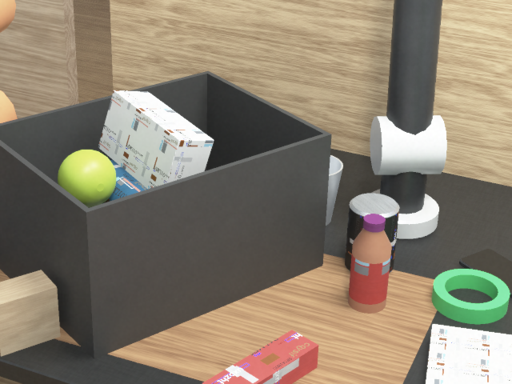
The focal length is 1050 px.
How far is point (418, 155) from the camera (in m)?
1.626
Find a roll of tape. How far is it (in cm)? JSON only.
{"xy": [469, 309], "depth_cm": 146.8}
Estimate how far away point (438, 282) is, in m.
1.526
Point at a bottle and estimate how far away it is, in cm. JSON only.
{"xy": [370, 266], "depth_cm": 145.8}
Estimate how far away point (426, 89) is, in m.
1.602
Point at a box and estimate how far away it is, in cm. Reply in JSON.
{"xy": [152, 139], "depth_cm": 146.4}
